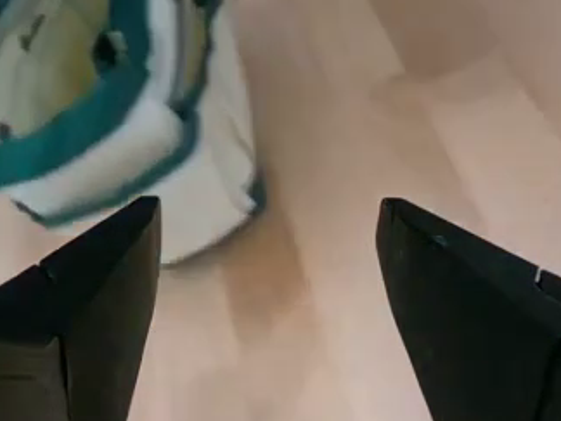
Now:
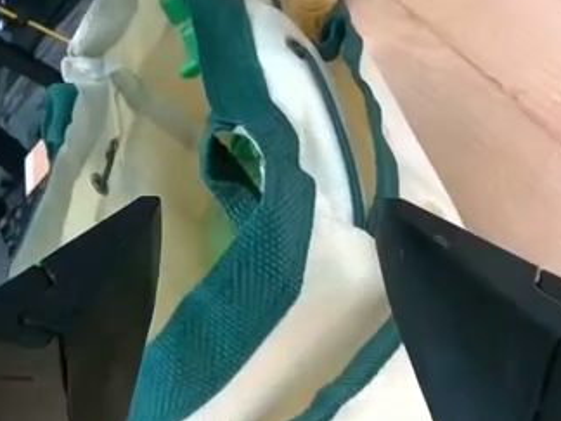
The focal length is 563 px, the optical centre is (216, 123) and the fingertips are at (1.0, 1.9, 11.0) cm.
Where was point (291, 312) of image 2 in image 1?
[111, 138]
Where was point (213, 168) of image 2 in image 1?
[97, 51]
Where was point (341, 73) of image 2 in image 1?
[200, 17]
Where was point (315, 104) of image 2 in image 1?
[170, 32]
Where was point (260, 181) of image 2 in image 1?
[120, 64]
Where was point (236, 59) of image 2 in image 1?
out of view
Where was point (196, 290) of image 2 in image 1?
[68, 108]
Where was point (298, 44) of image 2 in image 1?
out of view
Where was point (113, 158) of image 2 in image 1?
[38, 28]
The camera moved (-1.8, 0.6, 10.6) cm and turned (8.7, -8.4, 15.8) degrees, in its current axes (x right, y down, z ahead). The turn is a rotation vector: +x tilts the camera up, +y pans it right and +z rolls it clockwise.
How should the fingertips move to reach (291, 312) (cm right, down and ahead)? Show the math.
Same point in image 1: (111, 138)
Lens distortion: small
Corrected for the turn = (111, 138) rotated by (-8.7, 8.4, -15.8) degrees = (213, 240)
Shift in x = 213 − 291 = -78 px
Pixels from centre = 213 − 216 = -3 px
Depth = (focal length × move right − pixels from centre × move ahead) / shift = (563 × (-1.8) − (-3) × 10.6) / (-78) = (-1013.4 − (-31.8)) / (-78) = -981.6 / (-78) = 12.6 cm
Right of the camera = (x − centre x) × depth / focal length = (291 − 216) × 12.6 / 563 = 1.7 cm
Down from the camera = (y − centre y) × depth / focal length = (312 − 123) × 12.6 / 563 = 4.2 cm
From the fingertips = (right, down, depth) − fingertips = (1.7, 4.2, 12.6) − (1.0, 1.9, 11.0) = (0.7, 2.3, 1.6) cm
Between the fingers? no
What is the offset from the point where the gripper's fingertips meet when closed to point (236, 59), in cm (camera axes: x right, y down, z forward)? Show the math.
Same point in image 1: out of view, so can't triangulate
Depth ≈ 16.5 cm
Right of the camera = (x − centre x) × depth / focal length = (236 − 216) × 16.5 / 563 = 0.6 cm
Down from the camera = (y − centre y) × depth / focal length = (59 − 123) × 16.5 / 563 = -1.9 cm
From the fingertips = (right, down, depth) − fingertips = (0.6, -1.9, 16.5) − (1.0, 1.9, 11.0) = (-0.4, -3.8, 5.5) cm
Between the fingers? no
